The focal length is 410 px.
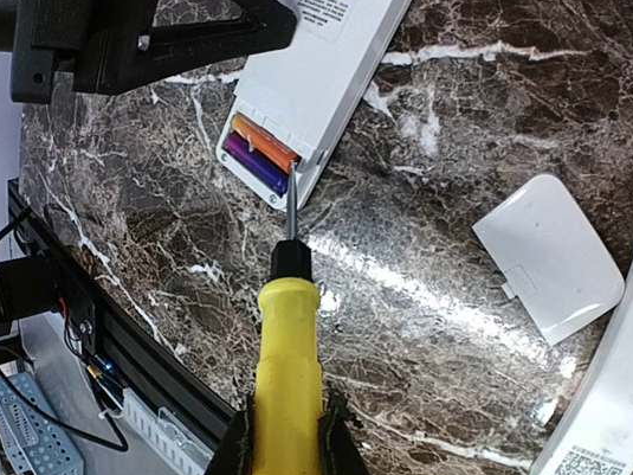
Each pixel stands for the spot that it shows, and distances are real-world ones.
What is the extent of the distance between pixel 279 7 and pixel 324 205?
0.09 m

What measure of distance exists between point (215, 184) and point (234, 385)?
125 millimetres

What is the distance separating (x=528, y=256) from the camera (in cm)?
12.8

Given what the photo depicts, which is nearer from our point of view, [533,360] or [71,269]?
[533,360]

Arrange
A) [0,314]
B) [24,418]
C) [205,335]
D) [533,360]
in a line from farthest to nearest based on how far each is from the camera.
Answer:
[24,418]
[0,314]
[205,335]
[533,360]

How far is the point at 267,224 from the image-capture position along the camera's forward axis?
0.665 feet

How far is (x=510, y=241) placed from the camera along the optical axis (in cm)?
13.1

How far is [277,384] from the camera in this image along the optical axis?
0.306 ft

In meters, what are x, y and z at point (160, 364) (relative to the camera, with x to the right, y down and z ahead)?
(-0.118, 0.098, 0.285)

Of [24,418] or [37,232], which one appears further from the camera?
[24,418]

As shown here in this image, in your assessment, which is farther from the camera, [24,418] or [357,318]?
[24,418]

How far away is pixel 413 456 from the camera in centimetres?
17.8

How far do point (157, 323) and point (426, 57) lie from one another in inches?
9.72

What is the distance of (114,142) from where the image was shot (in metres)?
0.27

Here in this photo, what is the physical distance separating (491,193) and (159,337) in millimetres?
246

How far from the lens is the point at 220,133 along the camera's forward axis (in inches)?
8.25

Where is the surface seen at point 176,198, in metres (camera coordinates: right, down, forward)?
(-0.086, -0.024, 0.239)

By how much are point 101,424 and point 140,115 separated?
14.01 inches

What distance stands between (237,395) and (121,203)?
6.43 inches

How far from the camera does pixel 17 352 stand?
0.53 metres

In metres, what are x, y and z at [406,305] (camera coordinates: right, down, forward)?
(0.038, 0.029, 0.169)

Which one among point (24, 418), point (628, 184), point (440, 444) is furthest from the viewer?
point (24, 418)

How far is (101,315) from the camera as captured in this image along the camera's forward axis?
0.33 m
